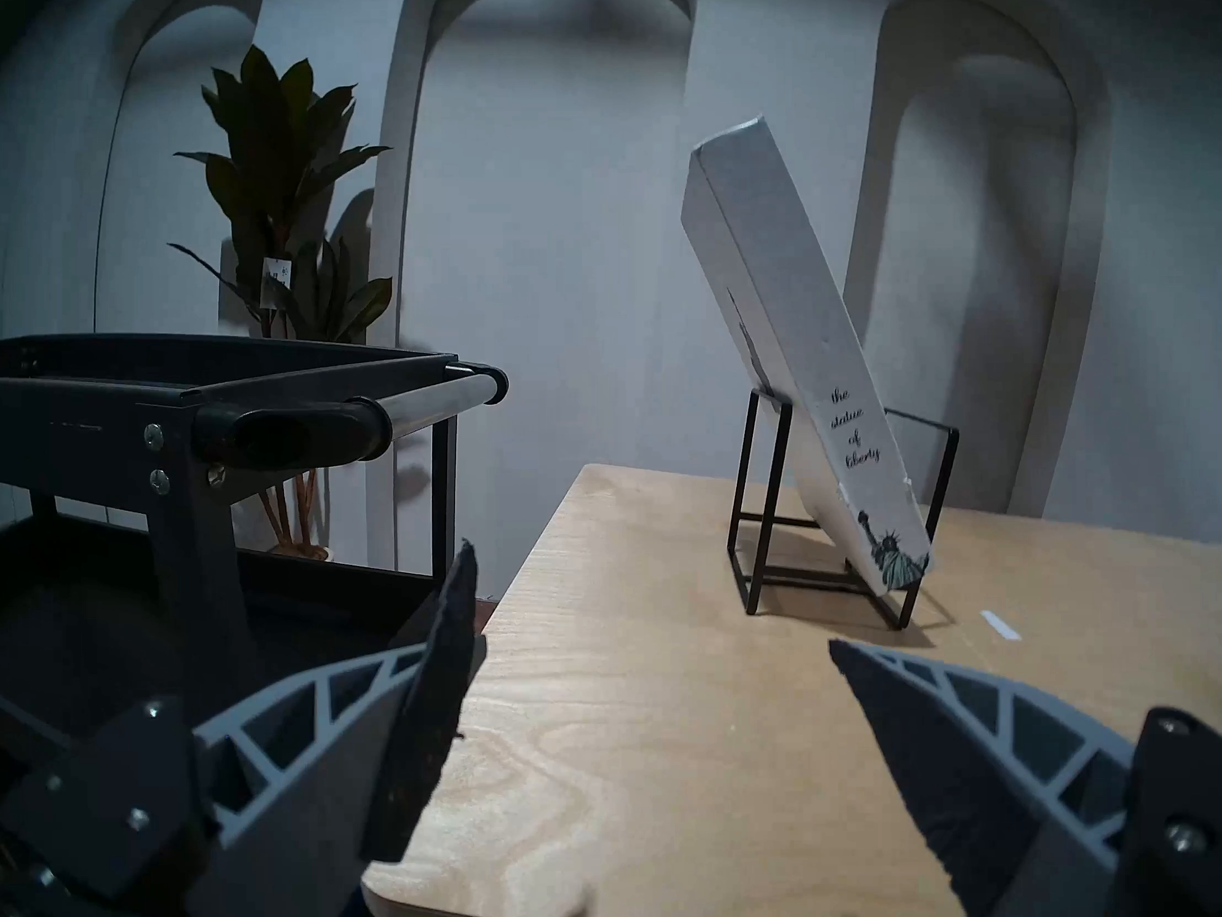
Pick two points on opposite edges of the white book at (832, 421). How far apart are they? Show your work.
Actual size ≈ 26.9 cm
Edge pixels: (709, 138), (904, 587)
Size in the image = √((904 - 709)² + (587 - 138)²) = 490 px
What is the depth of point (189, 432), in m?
0.195
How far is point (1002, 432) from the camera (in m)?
1.721
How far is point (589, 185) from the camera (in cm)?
150.7
